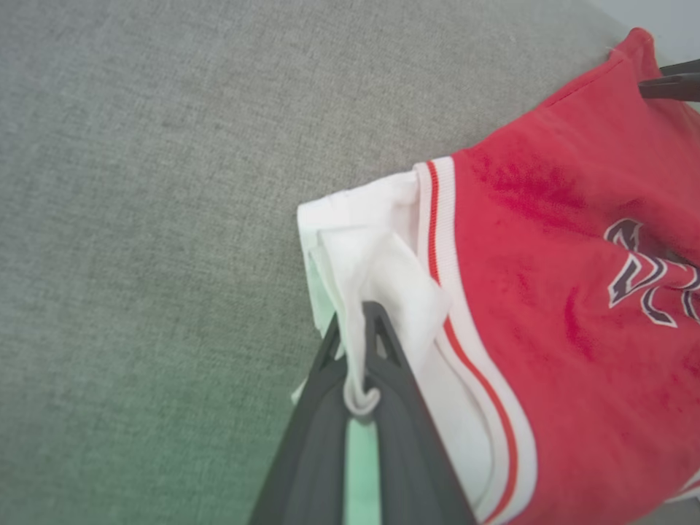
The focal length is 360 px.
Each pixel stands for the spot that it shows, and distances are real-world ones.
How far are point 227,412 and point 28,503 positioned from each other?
58 millimetres

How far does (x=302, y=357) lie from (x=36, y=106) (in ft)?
0.396

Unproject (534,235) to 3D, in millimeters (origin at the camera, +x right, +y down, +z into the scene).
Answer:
(79, -11, 149)

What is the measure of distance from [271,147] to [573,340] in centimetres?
14.4

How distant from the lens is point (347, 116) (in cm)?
15.1

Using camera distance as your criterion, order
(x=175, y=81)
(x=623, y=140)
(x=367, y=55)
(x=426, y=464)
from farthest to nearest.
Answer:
1. (x=623, y=140)
2. (x=367, y=55)
3. (x=175, y=81)
4. (x=426, y=464)

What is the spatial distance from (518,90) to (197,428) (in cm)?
21.7

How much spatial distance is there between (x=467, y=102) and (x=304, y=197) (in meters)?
0.101

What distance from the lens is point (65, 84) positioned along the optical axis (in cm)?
12.3

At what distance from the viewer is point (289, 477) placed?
0.057 m

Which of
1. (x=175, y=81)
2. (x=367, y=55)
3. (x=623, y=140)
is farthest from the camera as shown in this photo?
(x=623, y=140)

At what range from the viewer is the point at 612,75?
0.718ft

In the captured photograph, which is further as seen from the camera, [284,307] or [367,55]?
[367,55]

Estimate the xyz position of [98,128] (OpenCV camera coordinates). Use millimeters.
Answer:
(-84, -45, 122)

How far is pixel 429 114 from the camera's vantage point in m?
0.165

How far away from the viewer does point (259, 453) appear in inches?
4.45

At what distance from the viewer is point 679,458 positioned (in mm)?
125

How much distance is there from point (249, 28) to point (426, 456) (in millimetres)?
168

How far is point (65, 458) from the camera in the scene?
0.100 metres

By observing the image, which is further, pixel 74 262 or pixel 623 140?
pixel 623 140

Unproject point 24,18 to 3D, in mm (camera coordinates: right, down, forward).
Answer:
(-114, -86, 126)

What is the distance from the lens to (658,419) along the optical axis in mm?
136

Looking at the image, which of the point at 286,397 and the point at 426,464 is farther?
the point at 286,397
